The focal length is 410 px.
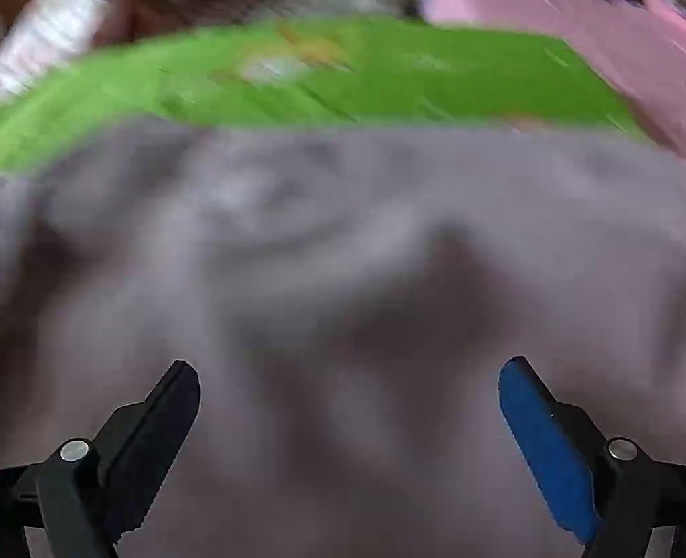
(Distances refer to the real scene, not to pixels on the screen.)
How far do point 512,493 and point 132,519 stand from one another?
123 millimetres

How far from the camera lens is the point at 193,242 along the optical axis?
22.0 cm

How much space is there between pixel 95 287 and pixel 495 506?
8.79 inches

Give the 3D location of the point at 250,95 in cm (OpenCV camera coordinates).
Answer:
(-8.5, -16.6, 34.5)

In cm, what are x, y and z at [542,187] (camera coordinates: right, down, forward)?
(11.3, -5.1, 21.2)

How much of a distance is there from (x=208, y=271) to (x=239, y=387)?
0.227 ft

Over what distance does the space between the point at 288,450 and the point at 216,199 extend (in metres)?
0.15

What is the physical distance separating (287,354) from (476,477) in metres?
0.09

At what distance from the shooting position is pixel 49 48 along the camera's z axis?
3.127 feet

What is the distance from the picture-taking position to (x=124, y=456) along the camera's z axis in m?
0.07

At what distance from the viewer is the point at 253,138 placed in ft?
0.83

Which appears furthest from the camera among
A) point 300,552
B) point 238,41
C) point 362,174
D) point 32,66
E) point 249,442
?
point 32,66

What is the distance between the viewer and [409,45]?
15.58 inches

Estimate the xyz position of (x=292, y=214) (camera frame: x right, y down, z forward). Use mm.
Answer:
(-27, -35, 223)

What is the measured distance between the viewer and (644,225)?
18.2 centimetres

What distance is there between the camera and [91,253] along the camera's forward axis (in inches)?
8.69

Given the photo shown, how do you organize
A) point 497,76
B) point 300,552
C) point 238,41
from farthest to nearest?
point 238,41 > point 497,76 > point 300,552

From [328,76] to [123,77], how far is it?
11.32 inches

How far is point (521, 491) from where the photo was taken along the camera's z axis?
0.415ft

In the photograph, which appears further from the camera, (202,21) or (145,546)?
(202,21)

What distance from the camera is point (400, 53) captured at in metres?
0.38

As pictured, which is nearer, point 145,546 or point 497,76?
point 145,546
